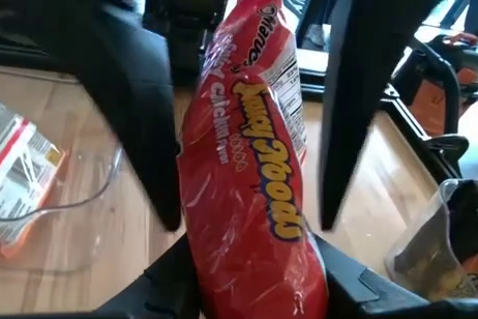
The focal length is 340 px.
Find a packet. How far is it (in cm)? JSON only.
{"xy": [255, 250], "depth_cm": 7.3}
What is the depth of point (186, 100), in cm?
47.7
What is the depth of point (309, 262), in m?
0.073
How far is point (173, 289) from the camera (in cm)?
6.8
